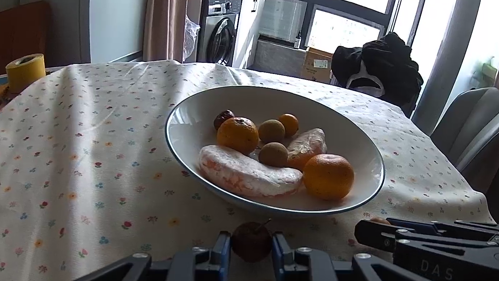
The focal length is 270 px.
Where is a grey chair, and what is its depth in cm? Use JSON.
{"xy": [479, 128], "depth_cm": 78.5}
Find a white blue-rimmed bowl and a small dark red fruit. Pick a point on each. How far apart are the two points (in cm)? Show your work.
White blue-rimmed bowl: at (191, 114), depth ~ 25.9 cm
Small dark red fruit: at (251, 240), depth ~ 14.0 cm
Offset across the image ~ 11.2 cm
Depth offset = 25.9 - 14.0 = 11.9 cm
Total distance = sqrt(offset across the image**2 + depth offset**2) = sqrt(11.2**2 + 11.9**2) = 16.3 cm
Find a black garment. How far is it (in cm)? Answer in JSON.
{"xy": [378, 70], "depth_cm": 103.2}
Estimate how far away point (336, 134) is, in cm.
28.9
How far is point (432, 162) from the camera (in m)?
0.341
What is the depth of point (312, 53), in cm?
220.6
